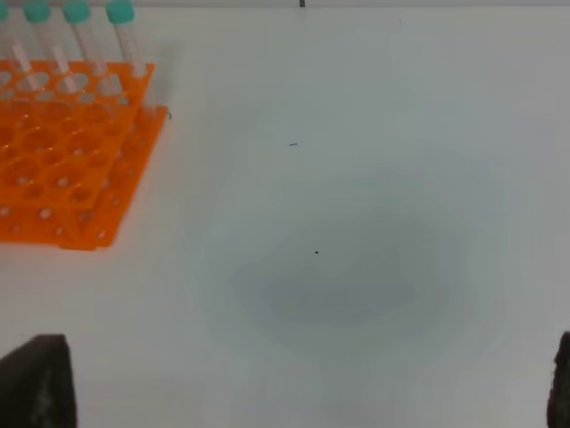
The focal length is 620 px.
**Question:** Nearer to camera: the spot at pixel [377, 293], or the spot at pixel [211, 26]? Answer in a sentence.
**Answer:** In this photo, of the spot at pixel [377, 293] and the spot at pixel [211, 26], the one closer to the camera is the spot at pixel [377, 293].

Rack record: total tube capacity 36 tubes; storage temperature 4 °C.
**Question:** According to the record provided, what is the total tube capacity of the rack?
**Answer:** 36 tubes

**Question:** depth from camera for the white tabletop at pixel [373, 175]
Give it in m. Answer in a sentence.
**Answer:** Measured from the camera, the white tabletop at pixel [373, 175] is 0.517 meters away.

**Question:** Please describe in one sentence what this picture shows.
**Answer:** The picture shows a pale, mostly empty work surface with a rack of capped tubes at the upper left and dark gripper parts at the lower corners.

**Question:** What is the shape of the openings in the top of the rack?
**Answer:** The openings are round.

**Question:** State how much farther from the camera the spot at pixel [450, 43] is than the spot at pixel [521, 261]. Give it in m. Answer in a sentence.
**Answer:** The depth of the spot at pixel [450, 43] minus the depth of the spot at pixel [521, 261] comes out to 0.175 meters.

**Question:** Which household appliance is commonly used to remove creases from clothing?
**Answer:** An iron

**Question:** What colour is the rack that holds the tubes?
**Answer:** The rack is orange.

